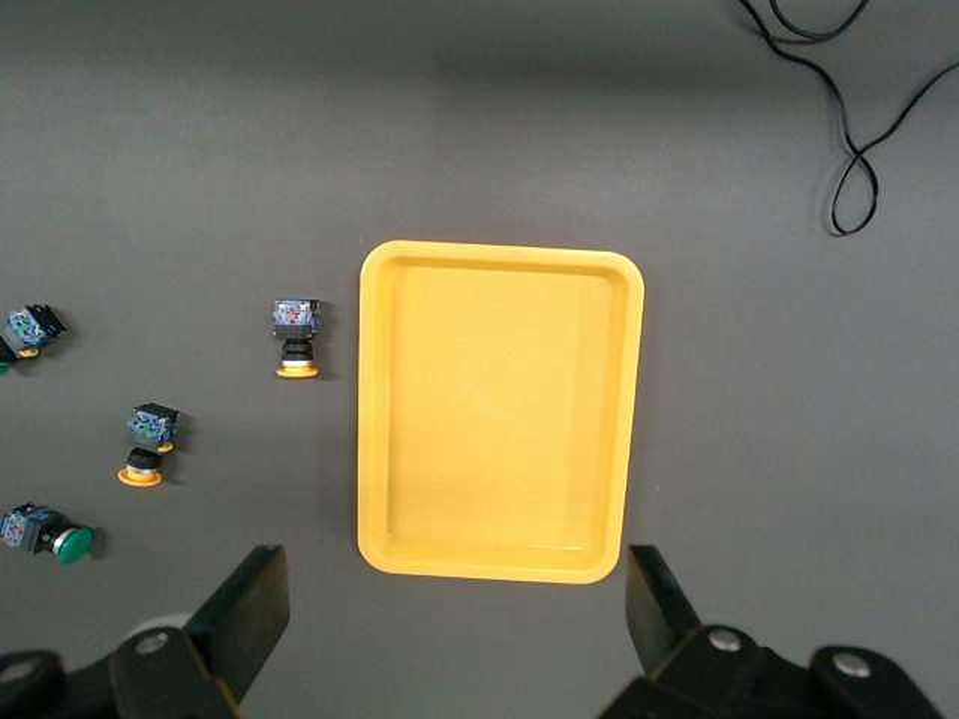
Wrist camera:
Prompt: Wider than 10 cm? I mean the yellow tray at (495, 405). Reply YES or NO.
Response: YES

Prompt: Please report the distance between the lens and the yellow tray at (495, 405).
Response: around 58.8 cm

